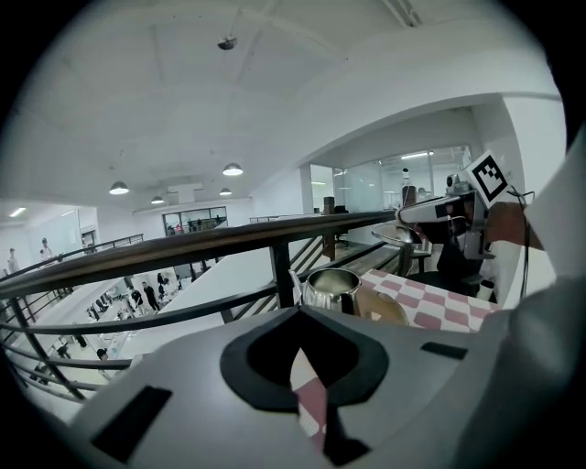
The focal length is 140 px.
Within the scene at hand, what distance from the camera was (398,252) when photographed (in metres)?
1.176

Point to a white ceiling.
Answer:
[230,92]

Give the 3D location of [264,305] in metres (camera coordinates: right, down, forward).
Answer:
(-0.459, 1.015, 1.894)

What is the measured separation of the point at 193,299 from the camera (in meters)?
1.356

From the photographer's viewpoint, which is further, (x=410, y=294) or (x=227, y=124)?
(x=227, y=124)

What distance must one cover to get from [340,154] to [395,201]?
1881mm

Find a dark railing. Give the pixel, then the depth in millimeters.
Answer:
(184, 250), 297 millimeters

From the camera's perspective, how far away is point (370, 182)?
3.508 meters

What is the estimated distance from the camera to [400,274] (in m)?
1.336

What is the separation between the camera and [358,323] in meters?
0.070

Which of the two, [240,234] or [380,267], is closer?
[240,234]

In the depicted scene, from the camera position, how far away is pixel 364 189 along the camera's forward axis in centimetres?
367.3

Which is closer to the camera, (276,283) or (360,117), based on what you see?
(276,283)

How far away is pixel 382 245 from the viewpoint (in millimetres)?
902

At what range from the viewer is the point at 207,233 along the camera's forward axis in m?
0.332

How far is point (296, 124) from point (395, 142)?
2.060 m

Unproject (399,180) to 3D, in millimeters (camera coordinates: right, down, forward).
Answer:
(2692, -1448, 2925)

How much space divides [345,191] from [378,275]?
414.4 cm

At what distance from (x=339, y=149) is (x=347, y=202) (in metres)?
1.868
